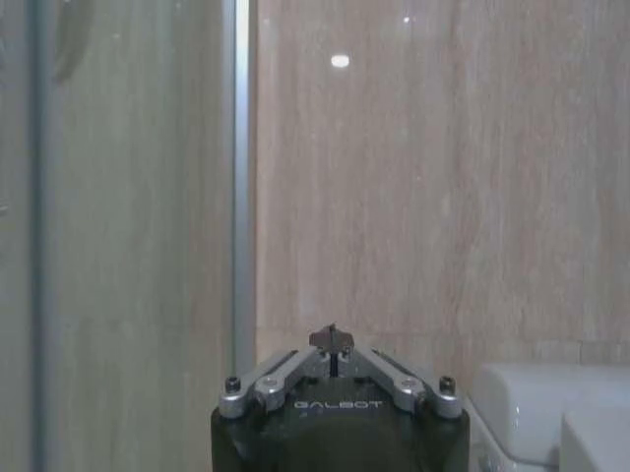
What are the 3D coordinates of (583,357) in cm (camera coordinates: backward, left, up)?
(-53.6, -45.2, -14.8)

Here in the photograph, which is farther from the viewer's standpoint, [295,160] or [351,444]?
[295,160]

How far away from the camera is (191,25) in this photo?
518 millimetres

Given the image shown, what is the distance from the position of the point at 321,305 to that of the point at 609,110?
0.542 m

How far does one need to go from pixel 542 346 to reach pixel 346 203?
1.262ft

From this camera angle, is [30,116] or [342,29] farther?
[342,29]

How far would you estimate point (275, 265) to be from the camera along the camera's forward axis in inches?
22.36

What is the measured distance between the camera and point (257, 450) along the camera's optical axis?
0.327 feet

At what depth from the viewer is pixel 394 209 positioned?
1.824ft

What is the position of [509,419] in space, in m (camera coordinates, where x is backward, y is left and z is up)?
(-0.400, -0.243, -0.169)

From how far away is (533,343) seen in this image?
54.1cm

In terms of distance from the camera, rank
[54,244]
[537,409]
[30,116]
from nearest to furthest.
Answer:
[30,116]
[54,244]
[537,409]

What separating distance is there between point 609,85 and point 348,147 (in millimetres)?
439

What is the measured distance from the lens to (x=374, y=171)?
558mm

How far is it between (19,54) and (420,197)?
0.510 metres

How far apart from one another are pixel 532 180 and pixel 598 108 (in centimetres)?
13.7

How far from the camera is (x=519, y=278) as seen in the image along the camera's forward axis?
543 millimetres

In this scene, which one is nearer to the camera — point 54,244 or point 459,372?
point 54,244

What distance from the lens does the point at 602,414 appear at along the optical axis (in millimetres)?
333

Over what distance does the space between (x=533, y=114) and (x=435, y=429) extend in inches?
22.76

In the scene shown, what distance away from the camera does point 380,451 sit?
100 mm

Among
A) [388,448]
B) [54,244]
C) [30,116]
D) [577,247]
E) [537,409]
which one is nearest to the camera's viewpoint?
[388,448]

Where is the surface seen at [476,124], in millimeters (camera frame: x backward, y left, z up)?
(-544, -274, 151)
